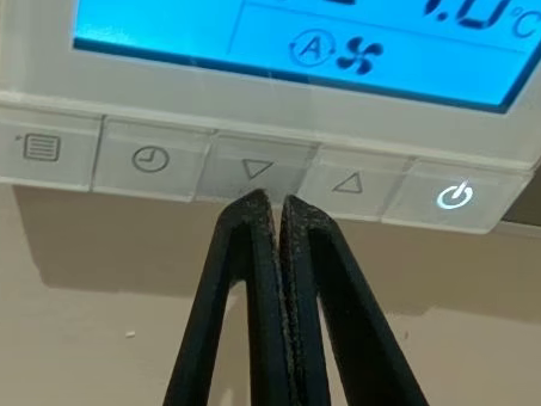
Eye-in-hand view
Check whether the distance from the camera to the buttons at x=152, y=158 exceeds 5.9 centimetres. Format: JSON
Answer: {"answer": true}
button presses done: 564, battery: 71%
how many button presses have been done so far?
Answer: 564 button presses
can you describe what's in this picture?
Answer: a black two-fingered gripper is held up to a light-coloured wall thermostat with a lit screen and a row of buttons beneath it.
Check whether the distance from the camera to the power key at x=456, y=195 exceeds 20 centimetres. Format: JSON
Answer: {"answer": false}
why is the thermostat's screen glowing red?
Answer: the screen is actually glowing blue, not red.
Which object has the greater depth, pixel x=108, y=8 or the down-arrow key at x=258, y=165? Format: JSON
Answer: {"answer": "down-arrow key at x=258, y=165"}
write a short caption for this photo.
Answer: a gripper reaching toward the buttons on a wall-mounted climate control.
